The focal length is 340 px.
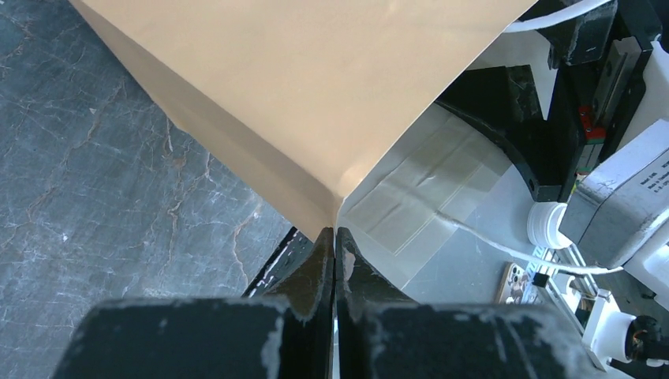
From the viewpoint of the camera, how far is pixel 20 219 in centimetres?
25.9

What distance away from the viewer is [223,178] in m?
0.34

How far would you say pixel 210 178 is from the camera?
0.34 m

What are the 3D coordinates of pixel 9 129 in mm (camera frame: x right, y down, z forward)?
(-248, -45, 253)

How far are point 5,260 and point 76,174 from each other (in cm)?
7.9

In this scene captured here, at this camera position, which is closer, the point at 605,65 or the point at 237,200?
the point at 605,65

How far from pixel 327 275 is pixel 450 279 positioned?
508mm

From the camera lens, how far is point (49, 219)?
0.881 ft

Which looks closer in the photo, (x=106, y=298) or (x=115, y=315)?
(x=115, y=315)

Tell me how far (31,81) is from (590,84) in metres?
0.37

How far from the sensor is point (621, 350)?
786mm

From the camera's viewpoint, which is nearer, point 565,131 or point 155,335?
point 155,335

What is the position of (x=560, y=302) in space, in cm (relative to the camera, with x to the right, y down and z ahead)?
(47.5, 24.1, 72.7)

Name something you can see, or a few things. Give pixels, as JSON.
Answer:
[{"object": "paper bag", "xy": [315, 95]}]

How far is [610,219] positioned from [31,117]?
0.37m

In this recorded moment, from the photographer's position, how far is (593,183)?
12.2 centimetres

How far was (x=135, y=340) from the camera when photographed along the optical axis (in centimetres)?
3.1

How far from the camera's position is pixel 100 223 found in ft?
0.94
